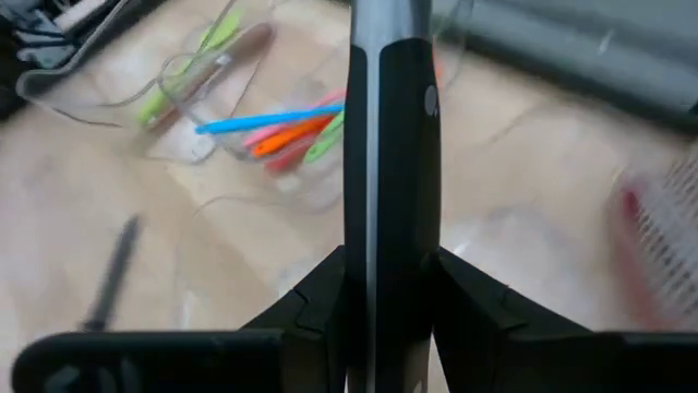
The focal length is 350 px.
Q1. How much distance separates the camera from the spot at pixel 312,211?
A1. Looking through the camera, the spot at pixel 312,211 is about 12.8 inches away.

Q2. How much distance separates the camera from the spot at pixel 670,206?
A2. Looking through the camera, the spot at pixel 670,206 is about 8.2 inches away.

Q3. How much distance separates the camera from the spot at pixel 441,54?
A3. Looking through the camera, the spot at pixel 441,54 is about 15.0 inches away.

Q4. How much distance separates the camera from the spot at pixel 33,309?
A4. Looking through the camera, the spot at pixel 33,309 is about 13.4 inches away.

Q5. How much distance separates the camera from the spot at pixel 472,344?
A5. Looking through the camera, the spot at pixel 472,344 is about 2.7 inches away.

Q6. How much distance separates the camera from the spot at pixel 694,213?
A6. Looking through the camera, the spot at pixel 694,213 is about 7.4 inches away.

